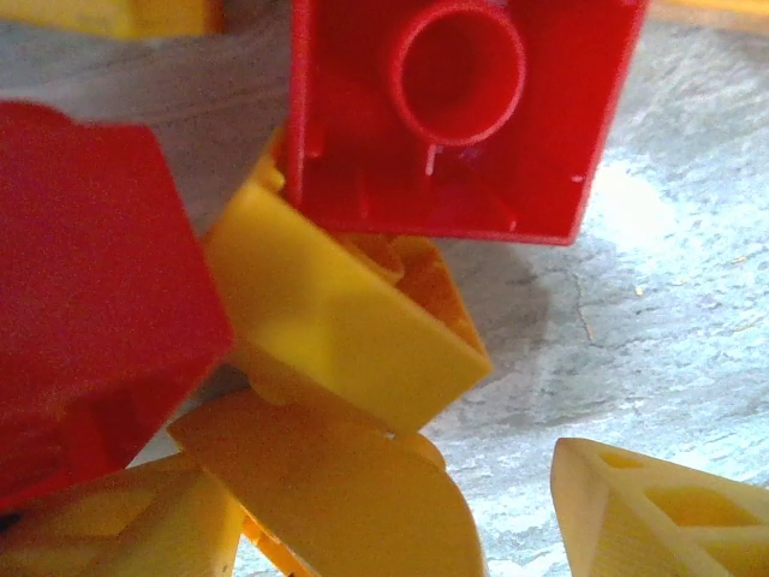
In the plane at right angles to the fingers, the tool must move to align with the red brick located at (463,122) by 1 centimeter to the right and 7 centimeters up.
